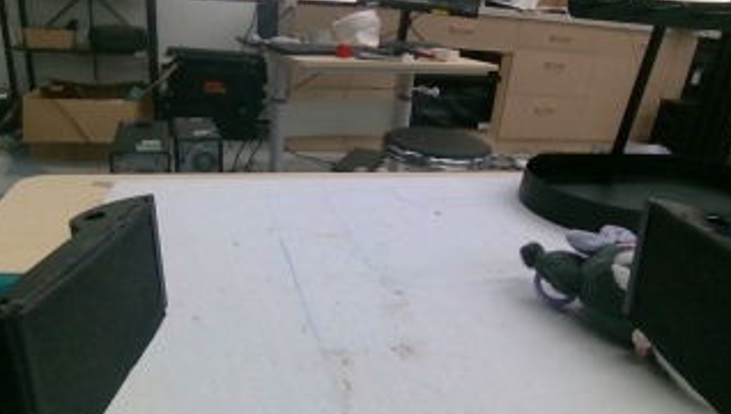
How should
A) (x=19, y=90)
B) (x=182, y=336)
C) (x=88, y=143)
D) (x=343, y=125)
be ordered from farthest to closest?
(x=19, y=90) → (x=88, y=143) → (x=343, y=125) → (x=182, y=336)

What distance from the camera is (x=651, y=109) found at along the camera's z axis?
10.853ft

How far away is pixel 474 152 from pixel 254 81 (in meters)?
1.70

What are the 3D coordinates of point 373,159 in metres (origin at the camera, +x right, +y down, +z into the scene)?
(0.036, -0.233, 2.455)

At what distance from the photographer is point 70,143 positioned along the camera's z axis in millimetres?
2233

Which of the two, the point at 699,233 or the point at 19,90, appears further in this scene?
the point at 19,90

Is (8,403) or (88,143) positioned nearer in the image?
(8,403)

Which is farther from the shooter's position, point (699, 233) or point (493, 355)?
point (493, 355)

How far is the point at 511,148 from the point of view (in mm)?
3112

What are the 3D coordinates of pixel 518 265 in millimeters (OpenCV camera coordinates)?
(109, 42, 363)

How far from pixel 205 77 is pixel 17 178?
1.06 meters

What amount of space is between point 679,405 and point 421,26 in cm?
265.4

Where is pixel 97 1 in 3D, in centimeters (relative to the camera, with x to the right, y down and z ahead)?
(-151.3, -116.2, 270.5)

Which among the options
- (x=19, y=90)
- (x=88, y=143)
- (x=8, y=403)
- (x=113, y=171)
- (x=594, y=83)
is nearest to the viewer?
(x=8, y=403)

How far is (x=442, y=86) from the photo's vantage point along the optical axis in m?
2.89

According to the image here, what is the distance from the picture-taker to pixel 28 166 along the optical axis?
2145mm

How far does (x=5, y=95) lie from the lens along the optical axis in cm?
252.1

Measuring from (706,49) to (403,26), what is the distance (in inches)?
93.66

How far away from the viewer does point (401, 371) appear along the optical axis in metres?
0.25

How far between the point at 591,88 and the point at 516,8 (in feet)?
2.33

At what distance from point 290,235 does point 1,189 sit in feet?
6.82

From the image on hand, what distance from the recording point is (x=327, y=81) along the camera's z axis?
93.04 inches

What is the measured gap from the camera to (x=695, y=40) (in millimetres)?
3222
